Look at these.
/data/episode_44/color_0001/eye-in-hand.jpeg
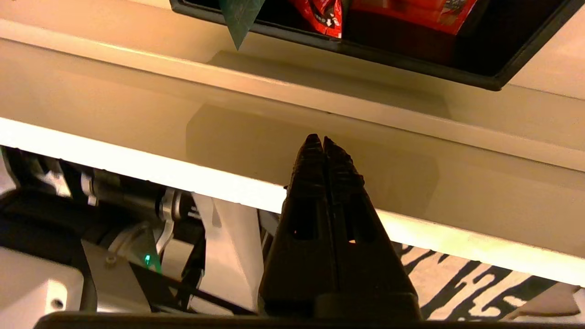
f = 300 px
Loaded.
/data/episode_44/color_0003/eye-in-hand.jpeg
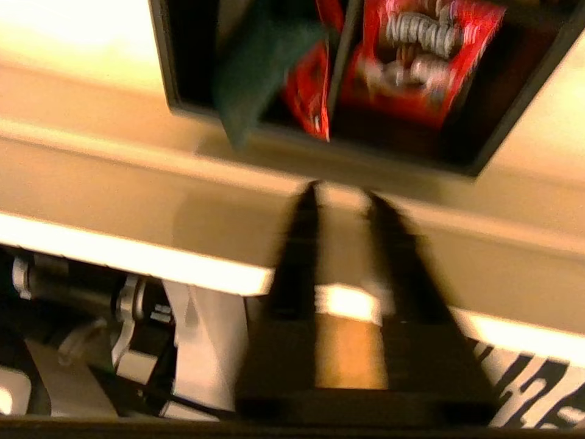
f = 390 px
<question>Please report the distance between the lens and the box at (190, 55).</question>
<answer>19.4 cm</answer>
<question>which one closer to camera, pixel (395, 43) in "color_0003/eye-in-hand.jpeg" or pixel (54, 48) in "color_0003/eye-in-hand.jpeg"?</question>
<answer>pixel (395, 43) in "color_0003/eye-in-hand.jpeg"</answer>
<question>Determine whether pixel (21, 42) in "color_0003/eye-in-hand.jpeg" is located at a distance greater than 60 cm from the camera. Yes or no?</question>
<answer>no</answer>
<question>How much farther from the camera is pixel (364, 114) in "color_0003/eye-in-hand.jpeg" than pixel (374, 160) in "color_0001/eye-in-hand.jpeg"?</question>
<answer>6.9 cm</answer>
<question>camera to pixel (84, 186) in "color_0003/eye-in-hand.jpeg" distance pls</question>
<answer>20.0 cm</answer>
